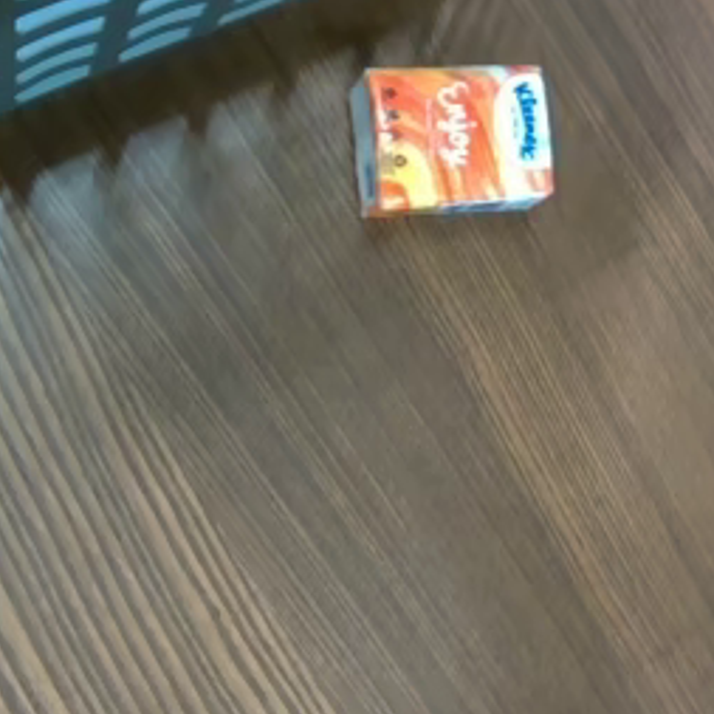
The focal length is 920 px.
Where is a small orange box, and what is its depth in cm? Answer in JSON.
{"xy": [452, 122], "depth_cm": 34.6}
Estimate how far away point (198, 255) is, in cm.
35.3
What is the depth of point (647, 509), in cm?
39.9
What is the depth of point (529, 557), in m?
0.386
